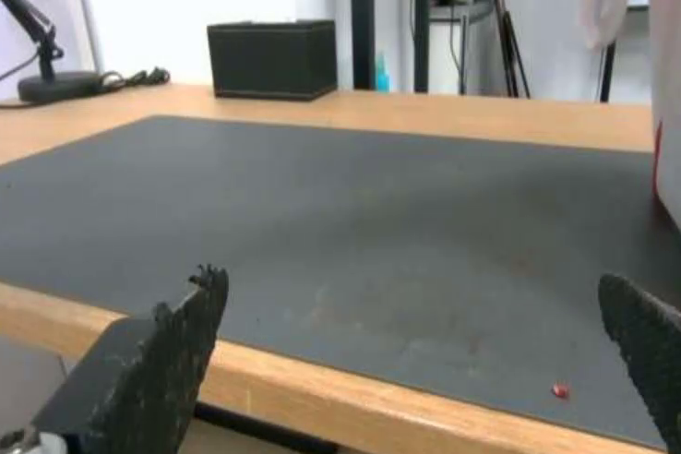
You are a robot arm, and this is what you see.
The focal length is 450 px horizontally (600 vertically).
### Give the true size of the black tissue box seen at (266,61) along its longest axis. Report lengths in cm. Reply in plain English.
Somewhere around 22.6 cm.

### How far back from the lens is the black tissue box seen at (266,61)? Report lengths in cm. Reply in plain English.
It's roughly 79.6 cm from the lens.

